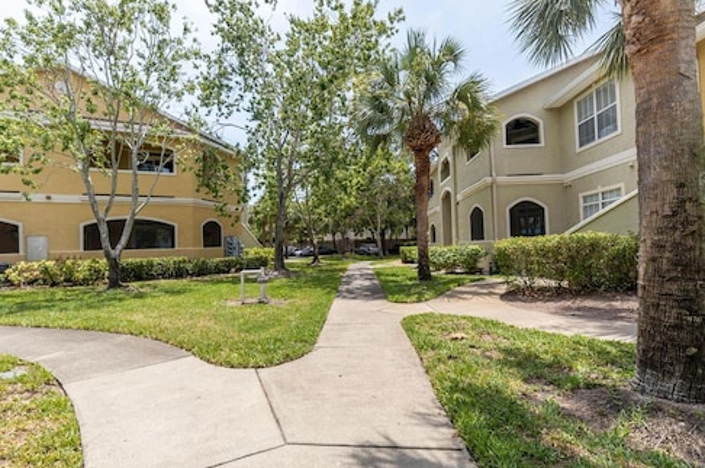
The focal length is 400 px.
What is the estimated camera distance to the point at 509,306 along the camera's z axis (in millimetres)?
8858

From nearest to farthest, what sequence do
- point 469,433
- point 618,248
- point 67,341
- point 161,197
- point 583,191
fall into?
point 469,433, point 67,341, point 618,248, point 583,191, point 161,197

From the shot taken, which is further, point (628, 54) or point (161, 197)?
point (161, 197)

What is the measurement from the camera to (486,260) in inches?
652

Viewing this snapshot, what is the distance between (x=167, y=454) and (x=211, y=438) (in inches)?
13.2

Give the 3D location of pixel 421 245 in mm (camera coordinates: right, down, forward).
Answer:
(2292, 384, 13408)

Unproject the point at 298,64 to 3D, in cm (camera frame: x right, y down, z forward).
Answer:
(-213, -662, 1550)

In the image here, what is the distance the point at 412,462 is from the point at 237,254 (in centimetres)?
2077

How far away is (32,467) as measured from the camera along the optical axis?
2889 millimetres

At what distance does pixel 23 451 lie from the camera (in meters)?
3.10

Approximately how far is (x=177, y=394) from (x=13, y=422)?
1357 mm

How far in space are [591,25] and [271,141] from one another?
1198cm

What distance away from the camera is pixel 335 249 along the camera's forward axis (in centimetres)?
5446

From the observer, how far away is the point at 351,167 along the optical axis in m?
18.0

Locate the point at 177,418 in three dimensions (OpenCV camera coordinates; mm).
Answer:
(-1597, 1679, 3640)

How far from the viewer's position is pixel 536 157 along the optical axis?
16.7m

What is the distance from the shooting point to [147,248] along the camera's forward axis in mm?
19249

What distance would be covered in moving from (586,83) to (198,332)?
50.0ft

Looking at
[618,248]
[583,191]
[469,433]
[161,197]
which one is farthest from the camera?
[161,197]

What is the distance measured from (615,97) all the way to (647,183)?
12718 millimetres

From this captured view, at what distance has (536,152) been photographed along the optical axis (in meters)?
16.7

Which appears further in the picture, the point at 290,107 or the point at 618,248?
the point at 290,107
